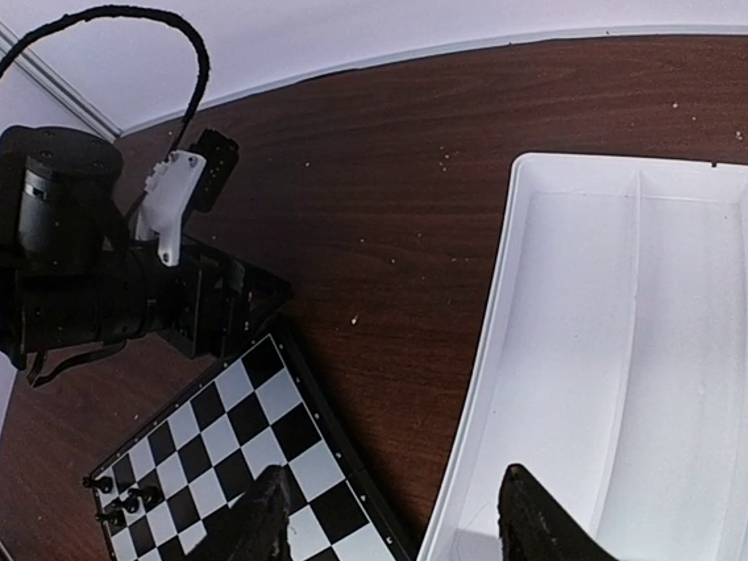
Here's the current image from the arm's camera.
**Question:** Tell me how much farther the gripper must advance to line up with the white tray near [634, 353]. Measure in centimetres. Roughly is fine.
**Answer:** Around 13 centimetres

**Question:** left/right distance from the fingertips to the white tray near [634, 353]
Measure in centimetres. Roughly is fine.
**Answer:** 15 centimetres right

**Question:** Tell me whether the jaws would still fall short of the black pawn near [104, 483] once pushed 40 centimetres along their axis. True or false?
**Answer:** False

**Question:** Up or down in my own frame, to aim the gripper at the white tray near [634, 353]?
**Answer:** Down

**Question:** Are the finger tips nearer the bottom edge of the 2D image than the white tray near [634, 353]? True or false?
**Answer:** True

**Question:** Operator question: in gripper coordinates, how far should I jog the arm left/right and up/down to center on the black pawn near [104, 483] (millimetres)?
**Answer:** 266 millimetres left, then 241 millimetres down

